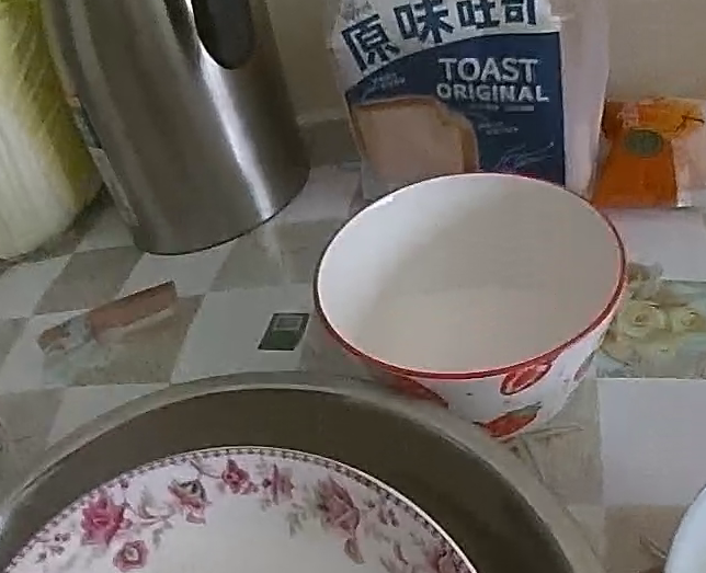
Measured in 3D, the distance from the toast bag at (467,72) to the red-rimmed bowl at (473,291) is 10.9 centimeters.
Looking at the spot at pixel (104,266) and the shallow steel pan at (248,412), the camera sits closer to the shallow steel pan at (248,412).
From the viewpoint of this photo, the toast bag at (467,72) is 31.5 centimeters away.
